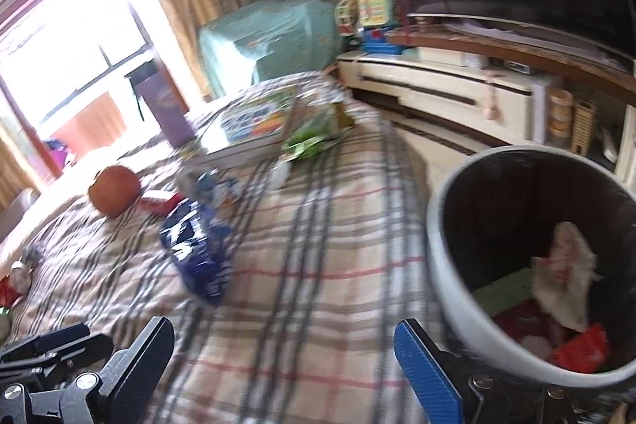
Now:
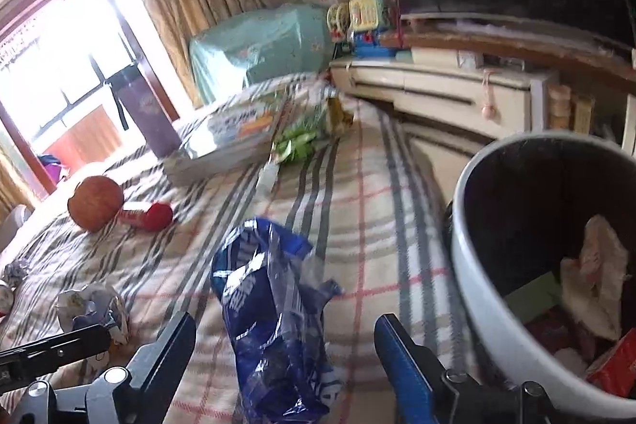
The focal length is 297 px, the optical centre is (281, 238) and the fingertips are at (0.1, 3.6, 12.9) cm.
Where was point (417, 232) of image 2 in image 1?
[403, 227]
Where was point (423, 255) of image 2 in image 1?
[406, 245]
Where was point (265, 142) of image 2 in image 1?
[276, 141]
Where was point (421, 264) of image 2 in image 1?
[404, 252]
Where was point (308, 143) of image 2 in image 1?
[316, 145]
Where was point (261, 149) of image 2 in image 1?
[273, 148]
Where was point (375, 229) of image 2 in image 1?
[368, 222]
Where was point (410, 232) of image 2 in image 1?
[397, 227]
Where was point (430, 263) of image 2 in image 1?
[412, 252]
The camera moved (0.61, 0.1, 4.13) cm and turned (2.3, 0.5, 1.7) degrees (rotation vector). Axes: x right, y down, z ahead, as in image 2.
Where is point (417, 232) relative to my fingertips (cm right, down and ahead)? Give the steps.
Match in image 1: (403, 227)
Lens distortion: too large to triangulate
Depth by eye ≈ 15.7 cm
Right of the camera ≈ 7.8 cm
Down from the camera ≈ -0.3 cm
Offset = (right, down, depth) − fingertips = (7.8, -0.3, 15.7) − (0.1, 3.6, 12.9) = (7.7, -3.9, 2.8) cm
Would the fingertips close on that exact spot? no
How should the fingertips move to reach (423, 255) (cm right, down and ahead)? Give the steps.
Match in image 1: (406, 245)
Lens distortion: too large to triangulate
Depth by eye ≈ 14.4 cm
Right of the camera ≈ 7.5 cm
Down from the camera ≈ 0.9 cm
Offset = (right, down, depth) − fingertips = (7.5, 0.9, 14.4) − (0.1, 3.6, 12.9) = (7.4, -2.7, 1.5) cm
Would the fingertips close on that exact spot? no
